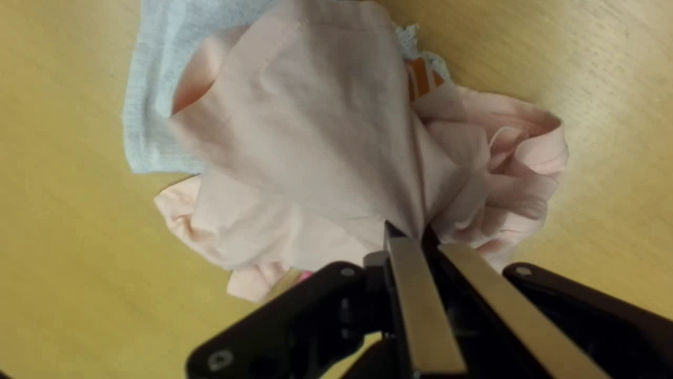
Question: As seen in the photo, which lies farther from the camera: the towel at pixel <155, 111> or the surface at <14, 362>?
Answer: The surface at <14, 362>.

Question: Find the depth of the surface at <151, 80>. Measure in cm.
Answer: 31.1 cm.

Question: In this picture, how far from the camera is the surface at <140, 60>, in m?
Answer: 0.308 m.

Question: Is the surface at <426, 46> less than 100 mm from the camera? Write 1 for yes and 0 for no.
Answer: 0

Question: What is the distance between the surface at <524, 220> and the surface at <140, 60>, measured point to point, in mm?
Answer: 306 mm.

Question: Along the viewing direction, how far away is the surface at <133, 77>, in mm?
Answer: 312 mm.

